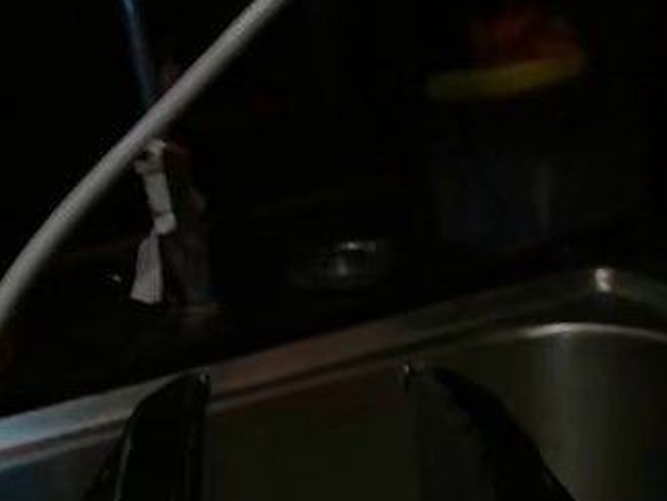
If you stretched a string from the spot at pixel (643, 405) straight to the spot at pixel (487, 220), how long would it be? Answer: 16 cm
How far away does the spot at pixel (643, 405) sit from the point where this was shot? Answer: 49 cm
Tell me the distance from the viewpoint to the spot at pixel (138, 366). Answer: 51 cm
Tell me the distance between the camera and the spot at pixel (532, 222). Answer: 57 cm
Give the depth of the spot at pixel (563, 263) relative to the camera. Answer: 57 cm
camera to the spot at pixel (569, 212) distance pls Answer: 58 cm
Can you measure the spot at pixel (138, 366) to the spot at pixel (532, 222)? Answer: 28 cm
How far from the camera would you say the spot at pixel (122, 364) is? Answer: 51 cm
